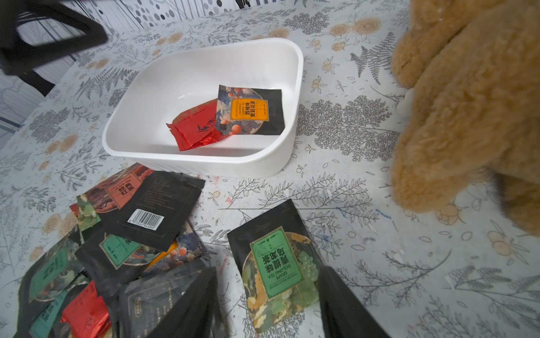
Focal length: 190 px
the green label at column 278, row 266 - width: 4 cm
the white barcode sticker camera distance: 21 cm
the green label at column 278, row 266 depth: 18 cm
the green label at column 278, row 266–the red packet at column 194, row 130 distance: 19 cm
